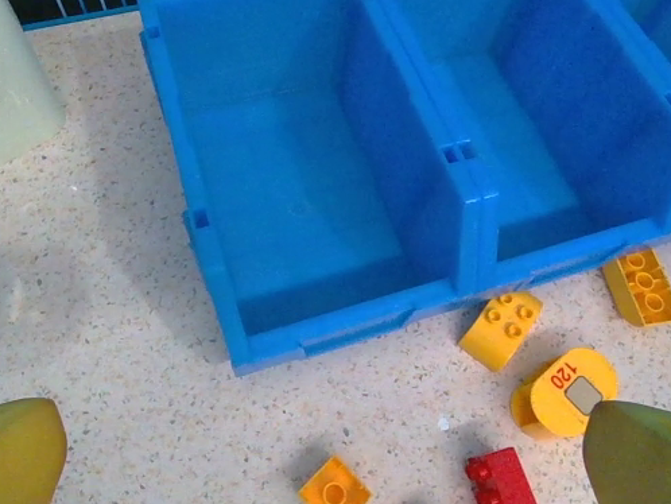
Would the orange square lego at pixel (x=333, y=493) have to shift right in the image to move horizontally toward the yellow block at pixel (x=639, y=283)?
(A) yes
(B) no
A
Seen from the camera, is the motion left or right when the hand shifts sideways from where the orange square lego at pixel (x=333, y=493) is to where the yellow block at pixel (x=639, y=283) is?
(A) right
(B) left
A
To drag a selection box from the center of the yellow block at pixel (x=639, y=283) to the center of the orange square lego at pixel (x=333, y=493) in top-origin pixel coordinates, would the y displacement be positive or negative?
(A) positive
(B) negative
A
